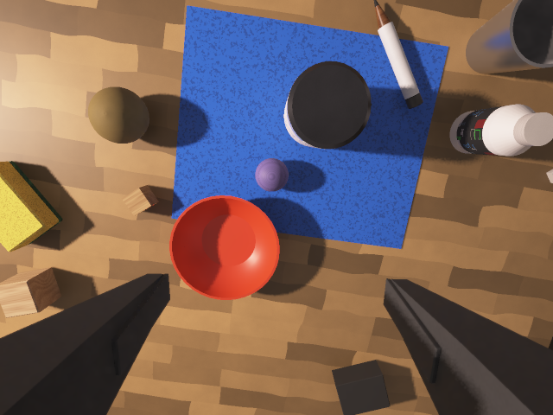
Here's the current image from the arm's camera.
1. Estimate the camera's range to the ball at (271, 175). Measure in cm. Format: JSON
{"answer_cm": 35.2}
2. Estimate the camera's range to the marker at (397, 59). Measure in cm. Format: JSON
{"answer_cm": 34.9}
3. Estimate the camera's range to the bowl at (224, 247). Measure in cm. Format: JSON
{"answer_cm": 40.7}
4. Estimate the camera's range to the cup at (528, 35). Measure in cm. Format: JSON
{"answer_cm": 33.7}
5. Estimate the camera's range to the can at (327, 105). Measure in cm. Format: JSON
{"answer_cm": 26.9}
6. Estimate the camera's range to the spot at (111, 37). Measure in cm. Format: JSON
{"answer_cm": 35.9}
